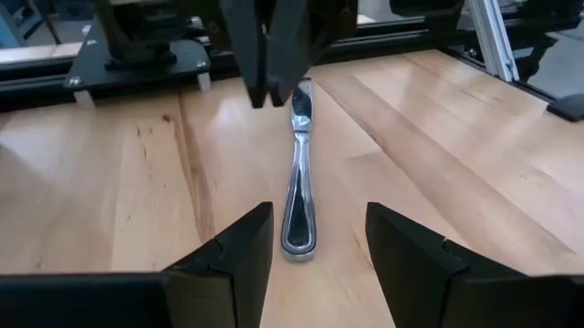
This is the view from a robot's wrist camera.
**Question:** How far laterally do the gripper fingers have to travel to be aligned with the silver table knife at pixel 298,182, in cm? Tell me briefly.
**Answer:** Maybe 0.8 centimeters left.

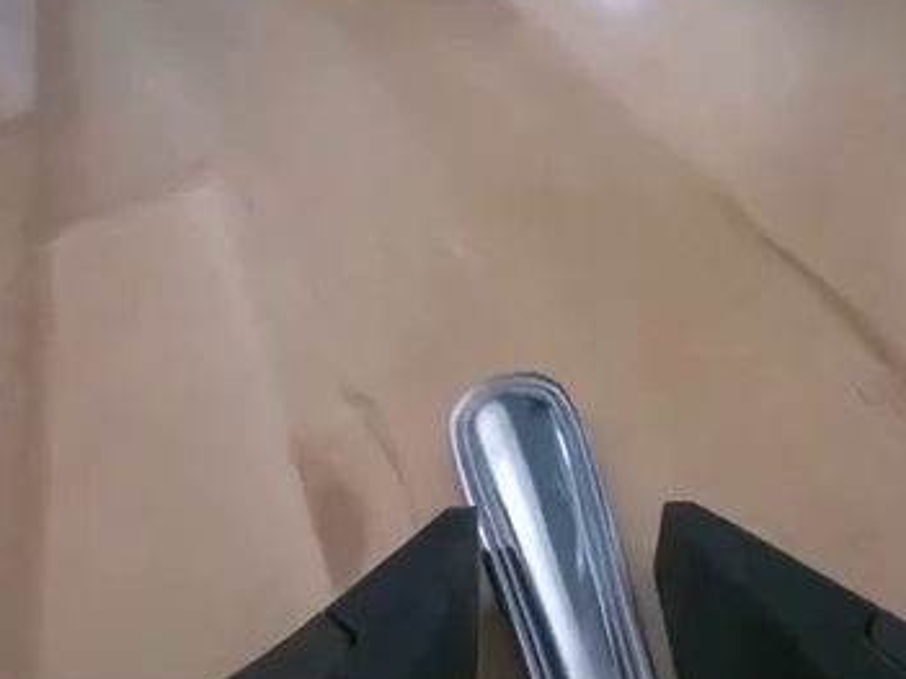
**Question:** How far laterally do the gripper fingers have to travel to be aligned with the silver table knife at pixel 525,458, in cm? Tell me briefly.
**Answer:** Maybe 0.8 centimeters left.

